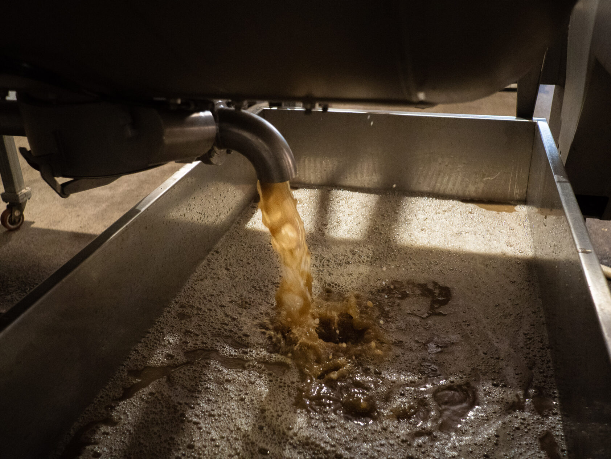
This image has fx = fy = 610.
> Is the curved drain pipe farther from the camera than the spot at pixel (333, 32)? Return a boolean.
true
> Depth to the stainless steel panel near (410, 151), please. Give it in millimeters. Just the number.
2155
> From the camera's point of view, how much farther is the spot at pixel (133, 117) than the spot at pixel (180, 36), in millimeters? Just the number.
195
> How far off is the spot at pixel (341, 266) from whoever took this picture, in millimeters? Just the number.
1807
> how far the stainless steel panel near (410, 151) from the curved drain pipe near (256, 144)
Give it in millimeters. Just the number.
1017
